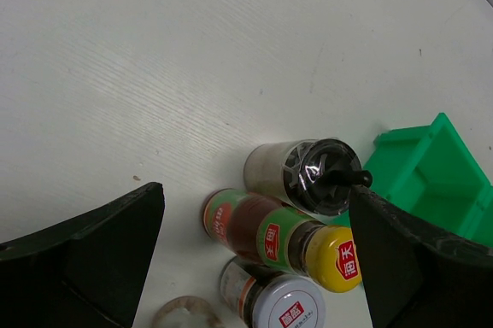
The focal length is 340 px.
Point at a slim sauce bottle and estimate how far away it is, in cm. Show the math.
Location: (268, 232)
Edges: (273, 267), (295, 208)
Span in the image = √((295 - 273)² + (267 - 208)²) = 63 px
True span ≈ 3.9 cm
Distance = focal length × true span / span in the image = 340 × 3.9 / 63 = 21.0 cm
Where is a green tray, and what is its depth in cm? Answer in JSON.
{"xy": [424, 170], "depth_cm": 45.1}
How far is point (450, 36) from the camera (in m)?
0.499
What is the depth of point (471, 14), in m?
0.522
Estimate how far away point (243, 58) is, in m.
0.353
